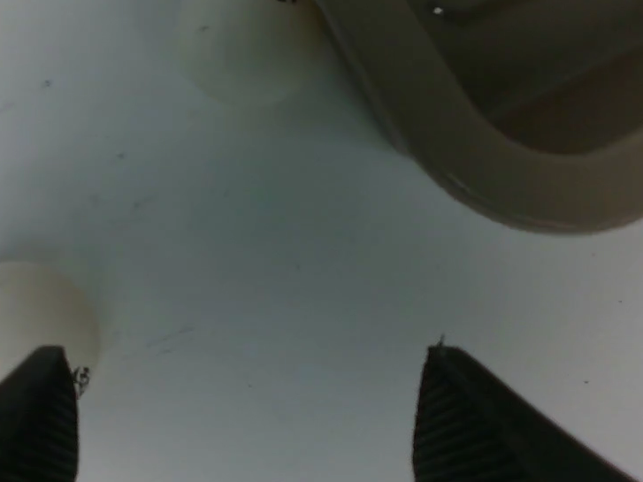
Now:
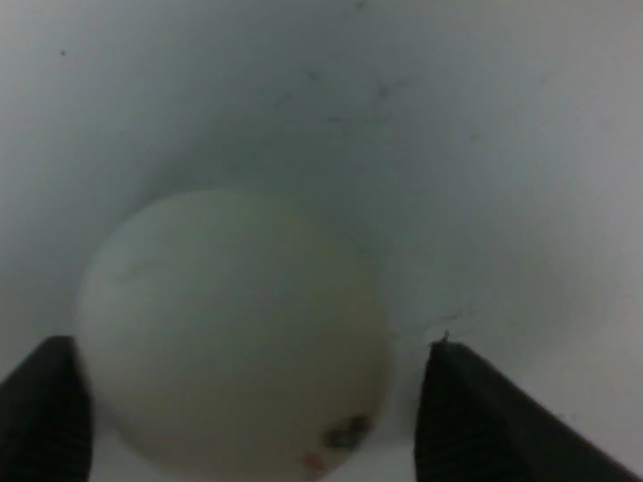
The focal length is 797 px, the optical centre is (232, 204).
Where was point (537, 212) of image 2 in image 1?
[211, 276]
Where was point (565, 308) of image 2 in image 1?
[228, 328]
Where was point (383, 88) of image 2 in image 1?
[123, 212]
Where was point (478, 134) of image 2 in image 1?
[177, 234]
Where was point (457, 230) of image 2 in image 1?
[167, 288]
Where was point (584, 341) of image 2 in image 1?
[239, 346]
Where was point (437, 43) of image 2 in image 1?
[153, 186]
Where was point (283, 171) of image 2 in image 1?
[67, 261]
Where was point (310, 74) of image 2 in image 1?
[82, 206]
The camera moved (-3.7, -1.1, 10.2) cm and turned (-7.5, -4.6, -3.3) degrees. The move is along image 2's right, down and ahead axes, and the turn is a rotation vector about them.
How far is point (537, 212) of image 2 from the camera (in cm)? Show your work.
Match in image 1: (211, 276)
Lens distortion: small
Corrected for the turn = (211, 276) rotated by (7.5, 4.6, 3.3) degrees = (274, 172)
Disparity in x = 274 - 537 = -263 px
Pixels from centre = 274 - 232 = 42 px
Depth = (focal length · move right - pixels from centre · move ahead) / disparity = (797 · (-3.7) - 42 · 10.2) / (-263) = (-2948.9 - 428.4) / (-263) = -3377.3 / (-263) = 12.8 cm
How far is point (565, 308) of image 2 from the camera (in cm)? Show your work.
Match in image 1: (228, 328)
Lens distortion: small
Corrected for the turn = (228, 328) rotated by (7.5, 4.6, 3.3) degrees = (288, 224)
Disparity in x = 288 - 565 = -277 px
Pixels from centre = 288 - 232 = 56 px
Depth = (focal length · move right - pixels from centre · move ahead) / disparity = (797 · (-3.7) - 56 · 10.2) / (-277) = (-2948.9 - 571.2) / (-277) = -3520.1 / (-277) = 12.7 cm
